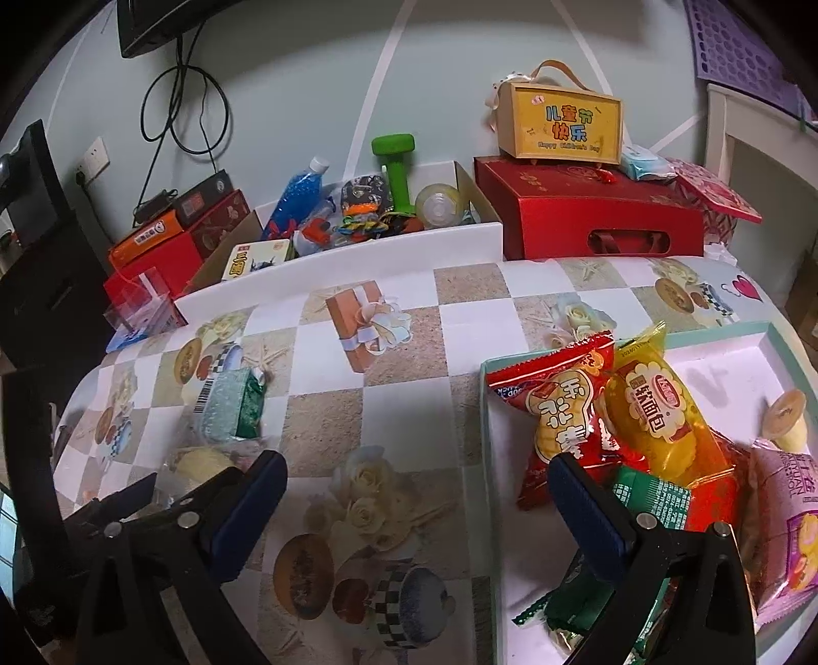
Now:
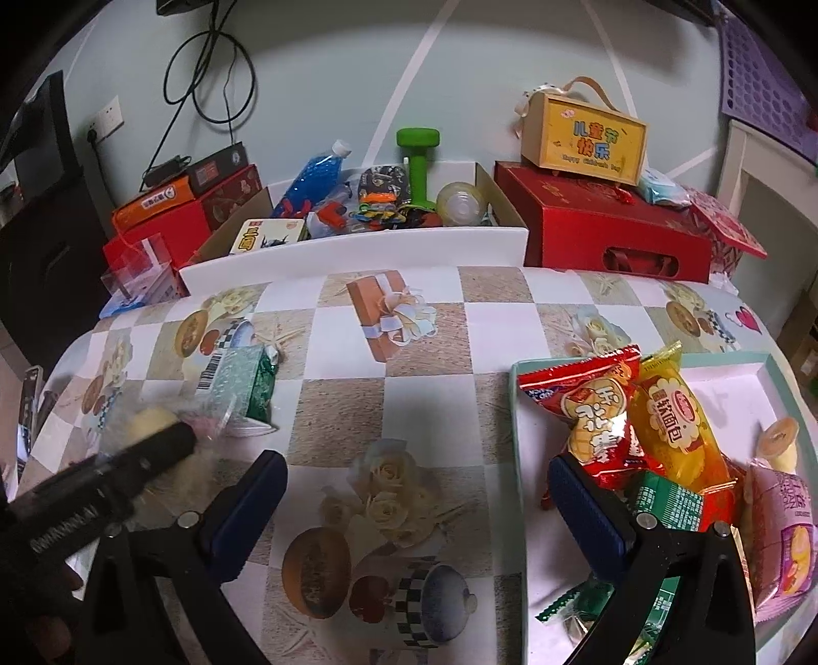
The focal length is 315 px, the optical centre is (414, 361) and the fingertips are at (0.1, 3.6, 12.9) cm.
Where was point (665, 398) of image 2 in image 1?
[645, 384]
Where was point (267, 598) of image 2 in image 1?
[261, 602]
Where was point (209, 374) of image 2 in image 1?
[203, 398]
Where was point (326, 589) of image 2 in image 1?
[312, 591]
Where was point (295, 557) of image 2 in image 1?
[285, 562]
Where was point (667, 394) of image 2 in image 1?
[647, 380]
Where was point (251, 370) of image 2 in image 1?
[238, 392]
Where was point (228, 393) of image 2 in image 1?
[219, 415]
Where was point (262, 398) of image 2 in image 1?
[252, 418]
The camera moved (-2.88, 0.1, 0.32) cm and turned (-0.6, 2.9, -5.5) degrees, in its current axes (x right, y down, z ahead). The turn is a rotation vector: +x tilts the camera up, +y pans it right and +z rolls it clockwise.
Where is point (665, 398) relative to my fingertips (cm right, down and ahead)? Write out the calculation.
Match in image 1: (645, 384)
Lens distortion: too large to triangulate
Depth ≈ 13.0 cm
Right of the camera ≈ 13.7 cm
Down from the camera ≈ 2.0 cm
From the fingertips = (right, down, depth) − fingertips = (13.7, 2.0, 13.0) − (0.1, 3.6, 12.9) = (13.6, -1.6, 0.1) cm
If I closed now, would that point be between the fingertips? no
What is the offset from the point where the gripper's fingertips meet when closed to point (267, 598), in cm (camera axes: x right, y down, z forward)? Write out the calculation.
Match in image 1: (261, 602)
Lens distortion: too large to triangulate
Depth ≈ 12.0 cm
Right of the camera ≈ -7.9 cm
Down from the camera ≈ 12.8 cm
From the fingertips = (right, down, depth) − fingertips = (-7.9, 12.8, 12.0) − (0.1, 3.6, 12.9) = (-8.0, 9.2, -0.9) cm
If I closed now, would that point be between the fingertips? no
